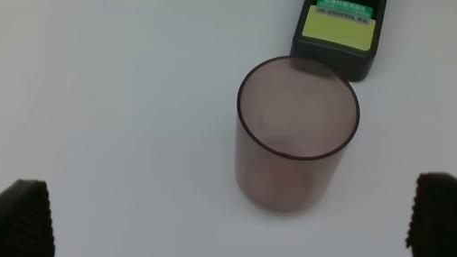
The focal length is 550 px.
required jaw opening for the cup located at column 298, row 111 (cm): 6
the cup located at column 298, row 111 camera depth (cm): 36
